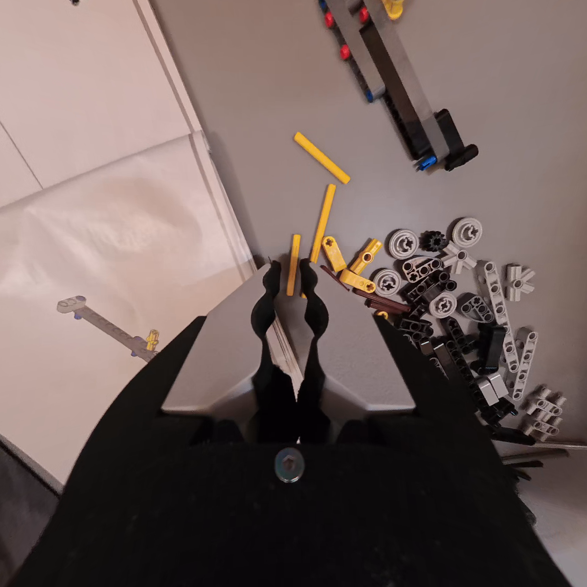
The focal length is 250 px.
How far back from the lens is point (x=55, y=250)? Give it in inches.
5.3 inches
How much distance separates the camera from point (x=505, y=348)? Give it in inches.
6.8 inches
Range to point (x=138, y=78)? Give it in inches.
5.0 inches
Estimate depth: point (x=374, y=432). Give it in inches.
2.4 inches
